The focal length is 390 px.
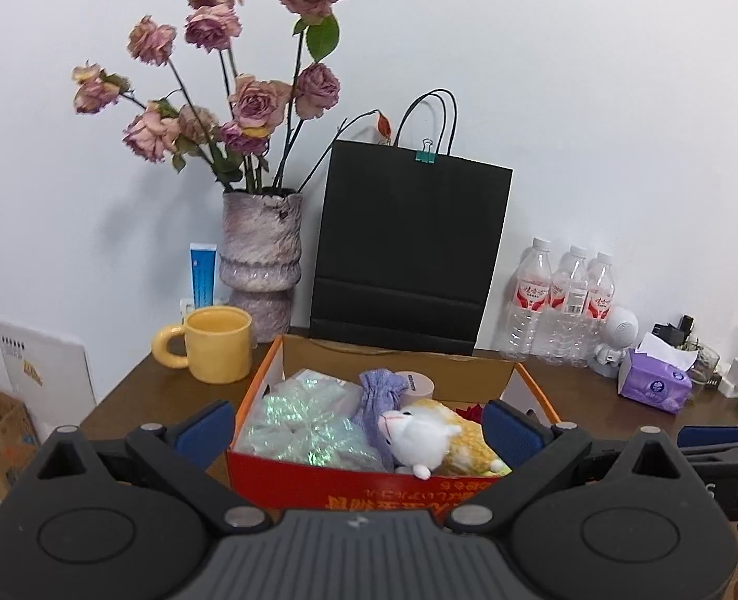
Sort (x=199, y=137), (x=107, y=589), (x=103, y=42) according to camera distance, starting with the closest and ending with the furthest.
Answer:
(x=107, y=589)
(x=199, y=137)
(x=103, y=42)

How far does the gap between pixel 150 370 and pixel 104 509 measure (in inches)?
20.05

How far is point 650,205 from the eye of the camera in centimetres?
61.0

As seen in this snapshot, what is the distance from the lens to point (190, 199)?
64.5 cm

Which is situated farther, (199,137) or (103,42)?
(103,42)

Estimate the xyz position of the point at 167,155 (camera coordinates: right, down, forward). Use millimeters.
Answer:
(-372, -271, 620)

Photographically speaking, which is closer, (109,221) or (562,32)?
(562,32)

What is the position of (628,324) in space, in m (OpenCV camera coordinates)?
(0.495, 0.045, 0.622)

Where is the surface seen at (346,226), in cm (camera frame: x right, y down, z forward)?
(-3.1, -10.2, 53.2)

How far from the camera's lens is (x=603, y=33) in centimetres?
50.5

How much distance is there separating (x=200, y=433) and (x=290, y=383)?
0.289 m

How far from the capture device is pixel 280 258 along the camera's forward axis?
56.3 cm

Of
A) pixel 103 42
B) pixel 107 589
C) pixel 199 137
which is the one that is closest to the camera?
pixel 107 589

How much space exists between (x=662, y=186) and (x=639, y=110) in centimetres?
15.9

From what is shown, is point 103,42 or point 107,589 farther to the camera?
point 103,42

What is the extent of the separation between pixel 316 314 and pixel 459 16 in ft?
1.833

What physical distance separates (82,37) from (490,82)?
85.1cm

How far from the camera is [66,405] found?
0.819 meters

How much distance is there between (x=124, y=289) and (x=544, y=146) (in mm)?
867

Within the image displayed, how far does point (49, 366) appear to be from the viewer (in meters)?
0.776

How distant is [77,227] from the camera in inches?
26.13

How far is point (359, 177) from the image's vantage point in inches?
20.19

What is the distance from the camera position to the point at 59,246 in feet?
2.227
